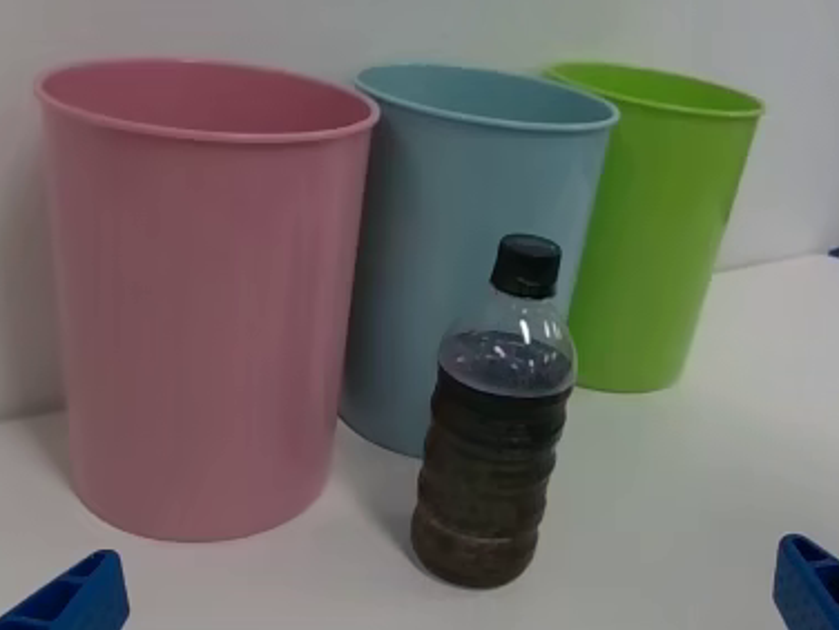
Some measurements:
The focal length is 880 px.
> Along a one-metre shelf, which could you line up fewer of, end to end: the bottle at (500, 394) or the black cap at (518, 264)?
the bottle
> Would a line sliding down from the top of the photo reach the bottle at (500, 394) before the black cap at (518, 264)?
no
